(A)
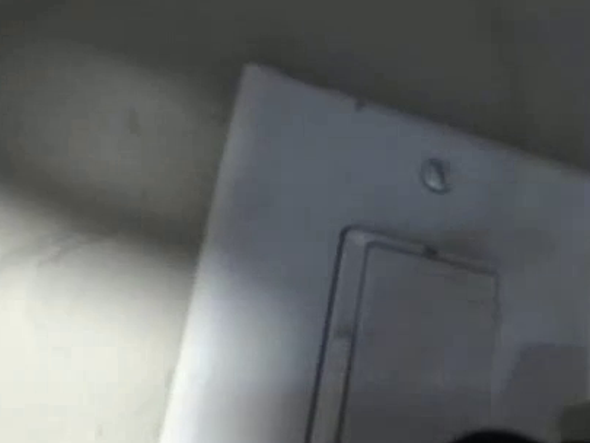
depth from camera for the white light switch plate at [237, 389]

Its depth is about 18.3 cm.

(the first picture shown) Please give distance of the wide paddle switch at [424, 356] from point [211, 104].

approx 5.9 cm

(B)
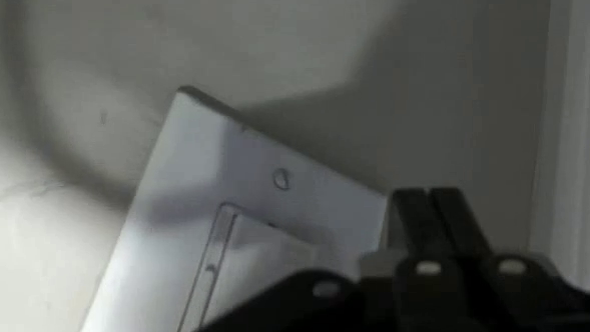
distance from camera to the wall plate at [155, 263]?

Maybe 20.0 cm.

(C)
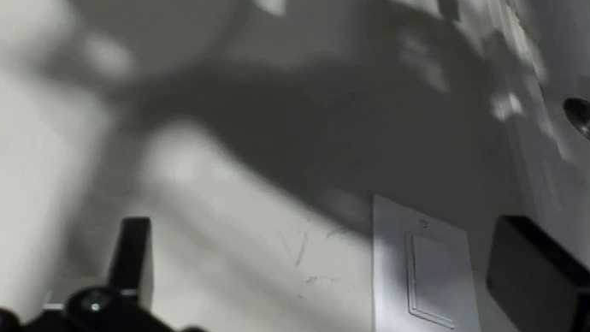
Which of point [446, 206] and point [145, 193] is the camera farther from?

Point [446, 206], I'd say.

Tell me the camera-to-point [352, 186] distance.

Roughly 46.4 cm.

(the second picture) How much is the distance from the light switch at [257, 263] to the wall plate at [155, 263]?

Roughly 3.0 cm.

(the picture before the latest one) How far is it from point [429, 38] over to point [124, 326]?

15.7 cm or so.

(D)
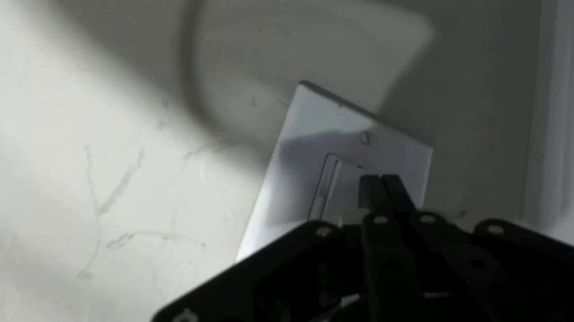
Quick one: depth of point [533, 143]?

Estimated at 23.6 cm.

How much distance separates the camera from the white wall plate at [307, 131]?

Estimated at 18.8 cm.

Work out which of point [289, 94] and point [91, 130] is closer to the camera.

Point [91, 130] is closer to the camera.

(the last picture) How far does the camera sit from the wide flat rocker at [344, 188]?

About 18.9 cm.

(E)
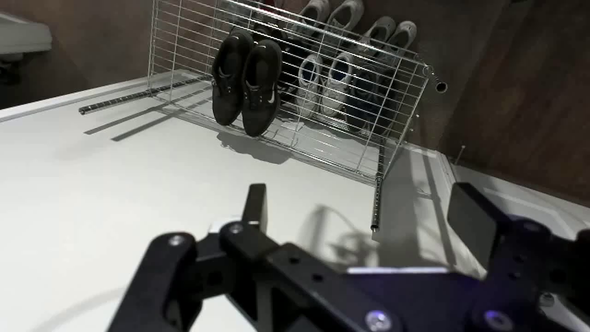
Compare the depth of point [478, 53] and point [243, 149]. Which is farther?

I think point [478, 53].

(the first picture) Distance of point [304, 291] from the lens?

Depth: 19.1 cm.

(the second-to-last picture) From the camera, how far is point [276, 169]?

Roughly 18.0 cm from the viewpoint.

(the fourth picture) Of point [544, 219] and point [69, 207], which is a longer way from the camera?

That would be point [544, 219].

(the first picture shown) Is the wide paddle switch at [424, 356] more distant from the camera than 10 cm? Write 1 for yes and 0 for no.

1

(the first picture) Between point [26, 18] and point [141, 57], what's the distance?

Looks like 1.9 cm.

